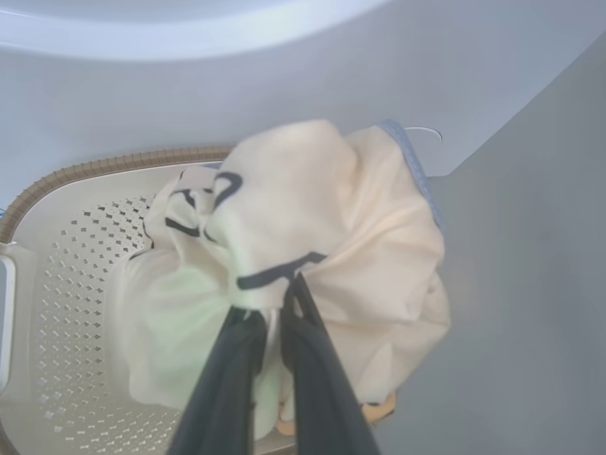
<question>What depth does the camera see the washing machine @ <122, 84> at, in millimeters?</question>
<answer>About 193 mm.</answer>
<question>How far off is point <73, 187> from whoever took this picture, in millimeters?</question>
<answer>Depth: 246 mm.</answer>
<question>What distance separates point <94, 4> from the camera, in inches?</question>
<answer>6.2 in or so.</answer>
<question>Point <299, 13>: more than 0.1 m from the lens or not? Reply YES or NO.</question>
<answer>YES</answer>
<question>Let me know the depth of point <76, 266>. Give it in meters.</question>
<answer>Around 0.296 m.</answer>
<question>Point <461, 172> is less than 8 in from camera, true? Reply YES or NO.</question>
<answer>NO</answer>
